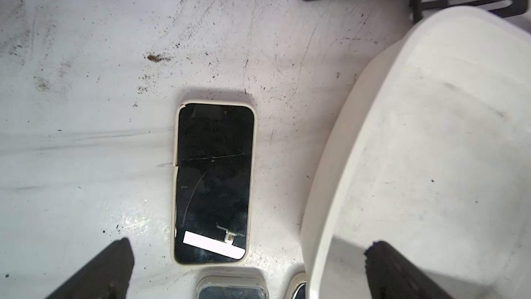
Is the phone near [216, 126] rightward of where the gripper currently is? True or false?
False.

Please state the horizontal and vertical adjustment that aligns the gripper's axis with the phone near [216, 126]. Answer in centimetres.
3.4cm left, 2.2cm down.

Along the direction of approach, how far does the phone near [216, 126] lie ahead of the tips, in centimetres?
Roughly 13.6cm.

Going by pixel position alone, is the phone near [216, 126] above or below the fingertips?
Above.

